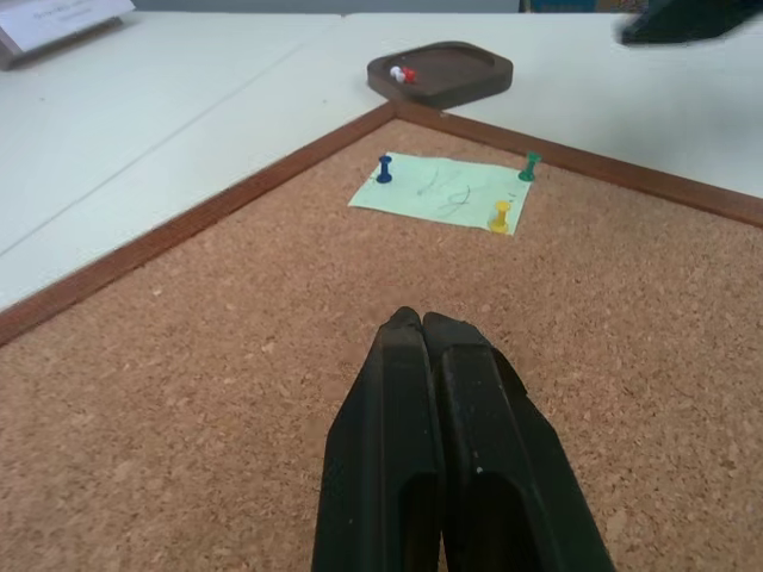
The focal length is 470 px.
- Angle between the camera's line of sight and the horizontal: 43°
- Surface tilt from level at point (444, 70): 3°
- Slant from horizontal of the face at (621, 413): 2°
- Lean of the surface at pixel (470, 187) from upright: 89°
